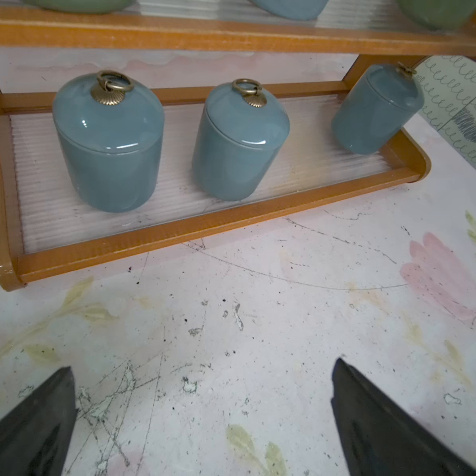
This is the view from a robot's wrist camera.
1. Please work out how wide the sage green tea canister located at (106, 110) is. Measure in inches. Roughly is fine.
Around 3 in across.
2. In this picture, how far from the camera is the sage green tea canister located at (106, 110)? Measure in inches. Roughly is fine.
The sage green tea canister located at (106, 110) sits about 7 in away.
